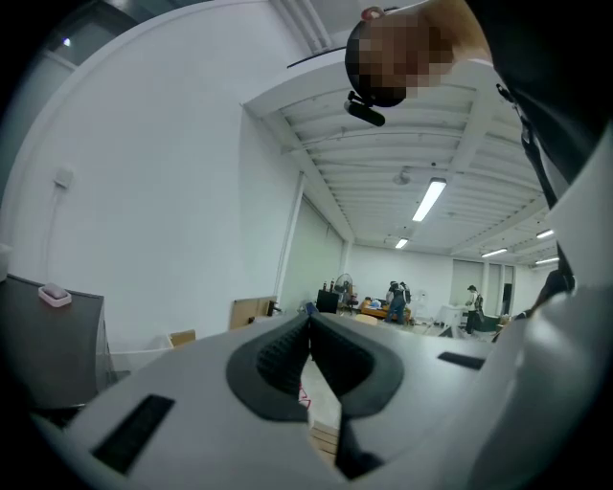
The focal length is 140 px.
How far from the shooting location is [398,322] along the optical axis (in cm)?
366.9

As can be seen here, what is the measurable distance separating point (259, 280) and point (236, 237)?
52.6cm

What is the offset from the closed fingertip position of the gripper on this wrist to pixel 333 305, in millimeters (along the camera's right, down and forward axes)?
(441, 1009, 2237)

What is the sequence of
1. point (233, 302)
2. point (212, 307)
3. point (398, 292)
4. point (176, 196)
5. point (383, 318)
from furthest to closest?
point (383, 318)
point (398, 292)
point (233, 302)
point (212, 307)
point (176, 196)

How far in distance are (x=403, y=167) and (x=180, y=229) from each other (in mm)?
2337

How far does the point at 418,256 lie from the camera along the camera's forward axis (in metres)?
4.514

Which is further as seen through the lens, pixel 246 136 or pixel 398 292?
pixel 398 292

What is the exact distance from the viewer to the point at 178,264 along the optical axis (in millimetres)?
721

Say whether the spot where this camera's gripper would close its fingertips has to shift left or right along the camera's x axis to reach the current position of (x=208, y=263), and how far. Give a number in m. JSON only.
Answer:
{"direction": "left", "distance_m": 0.721}

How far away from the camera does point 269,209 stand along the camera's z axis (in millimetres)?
1429

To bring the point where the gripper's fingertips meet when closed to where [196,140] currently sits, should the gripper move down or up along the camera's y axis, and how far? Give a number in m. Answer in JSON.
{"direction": "up", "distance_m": 0.739}

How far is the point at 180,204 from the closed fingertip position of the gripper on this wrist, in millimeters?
1024

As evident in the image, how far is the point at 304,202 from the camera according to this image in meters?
2.377

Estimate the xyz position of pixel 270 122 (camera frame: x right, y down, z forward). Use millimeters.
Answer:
(-363, -1200, 1139)

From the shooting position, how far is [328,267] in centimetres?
381.7

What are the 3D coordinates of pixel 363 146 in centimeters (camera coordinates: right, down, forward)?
(64.5, -112.8, 142.0)

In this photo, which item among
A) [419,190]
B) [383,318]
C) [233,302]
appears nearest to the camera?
[233,302]

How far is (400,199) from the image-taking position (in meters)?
2.231

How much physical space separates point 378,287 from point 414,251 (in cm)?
189.0

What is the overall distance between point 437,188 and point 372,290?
4.383m

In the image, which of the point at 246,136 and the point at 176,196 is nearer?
the point at 176,196

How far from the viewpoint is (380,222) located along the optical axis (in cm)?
341.0

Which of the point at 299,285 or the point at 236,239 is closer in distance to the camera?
the point at 236,239

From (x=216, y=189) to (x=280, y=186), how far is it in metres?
0.758

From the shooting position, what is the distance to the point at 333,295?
240.1 centimetres

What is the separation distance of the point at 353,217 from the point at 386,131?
2.516 metres

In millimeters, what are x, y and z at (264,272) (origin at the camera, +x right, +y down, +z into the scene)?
(-450, 296, 1466)
